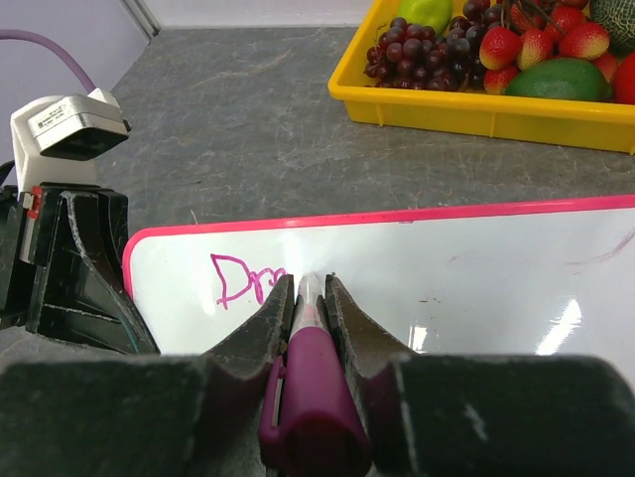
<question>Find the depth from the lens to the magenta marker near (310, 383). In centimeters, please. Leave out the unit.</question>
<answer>7</answer>
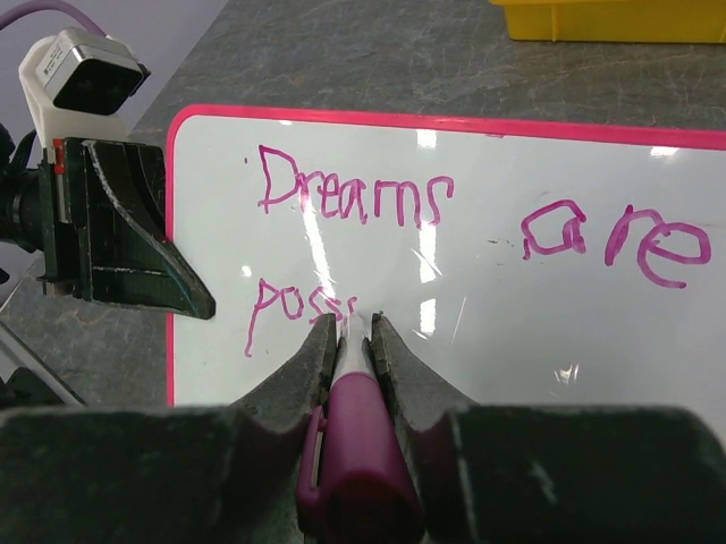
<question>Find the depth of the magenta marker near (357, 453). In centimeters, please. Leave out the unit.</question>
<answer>7</answer>
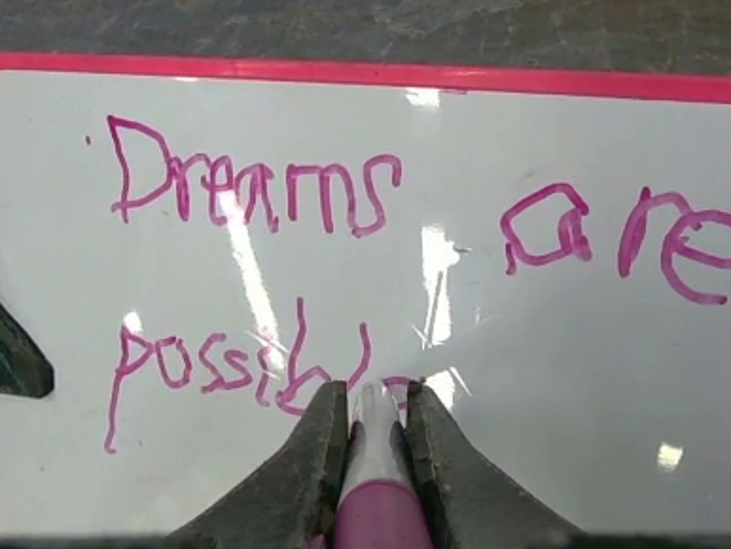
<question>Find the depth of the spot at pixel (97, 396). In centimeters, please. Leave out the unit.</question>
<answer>27</answer>
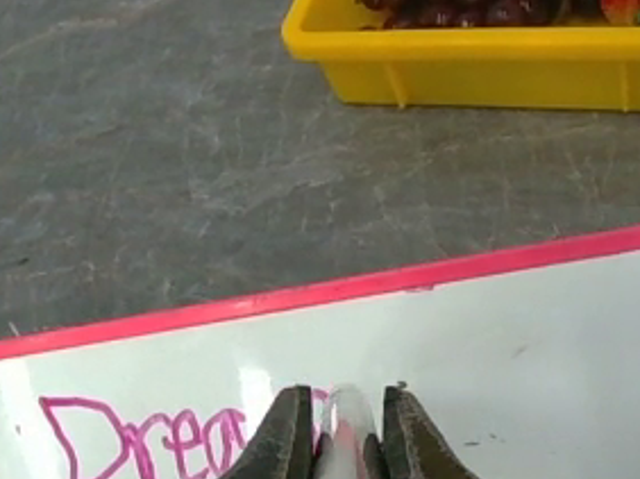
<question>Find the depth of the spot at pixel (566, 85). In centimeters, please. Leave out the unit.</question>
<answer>46</answer>
